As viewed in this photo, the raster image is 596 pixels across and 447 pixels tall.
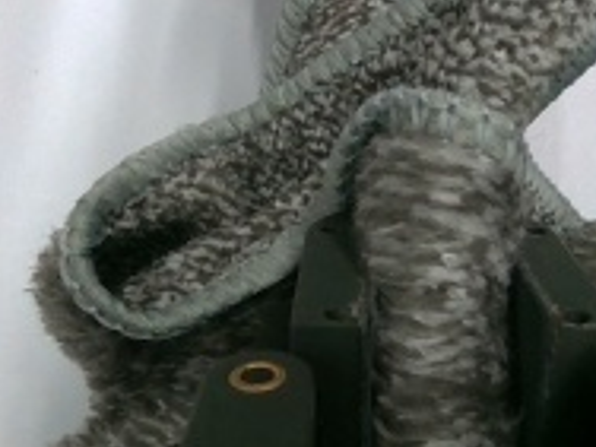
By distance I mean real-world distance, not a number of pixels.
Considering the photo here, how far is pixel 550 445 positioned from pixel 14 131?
17.4 cm

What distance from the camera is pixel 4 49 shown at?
211 millimetres

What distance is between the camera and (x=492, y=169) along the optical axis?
0.087m

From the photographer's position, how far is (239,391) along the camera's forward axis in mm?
69

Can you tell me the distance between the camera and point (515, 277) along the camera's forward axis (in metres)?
0.085

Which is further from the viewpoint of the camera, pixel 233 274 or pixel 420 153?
pixel 233 274

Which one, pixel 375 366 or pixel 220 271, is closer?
pixel 375 366

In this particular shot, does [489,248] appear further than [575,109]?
No

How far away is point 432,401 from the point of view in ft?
0.255

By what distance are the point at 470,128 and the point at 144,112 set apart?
13.5 centimetres

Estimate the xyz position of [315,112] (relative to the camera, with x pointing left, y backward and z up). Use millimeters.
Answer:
(-3, -114, 18)

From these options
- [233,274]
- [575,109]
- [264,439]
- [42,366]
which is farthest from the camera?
[575,109]

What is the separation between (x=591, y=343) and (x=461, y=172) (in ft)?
0.088

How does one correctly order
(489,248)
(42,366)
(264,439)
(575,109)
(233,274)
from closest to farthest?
(264,439) → (489,248) → (233,274) → (42,366) → (575,109)

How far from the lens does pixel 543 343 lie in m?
0.074

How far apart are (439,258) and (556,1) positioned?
0.041 meters

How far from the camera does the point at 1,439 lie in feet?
0.574

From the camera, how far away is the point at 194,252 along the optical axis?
0.395ft

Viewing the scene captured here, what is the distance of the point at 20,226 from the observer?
19.3cm

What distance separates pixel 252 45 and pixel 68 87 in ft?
0.179

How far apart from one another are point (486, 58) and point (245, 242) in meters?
0.051

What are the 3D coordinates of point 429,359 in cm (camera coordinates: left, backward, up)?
(-1.6, -7.9, -1.6)

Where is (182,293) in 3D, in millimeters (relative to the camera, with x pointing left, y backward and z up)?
(19, -117, -12)
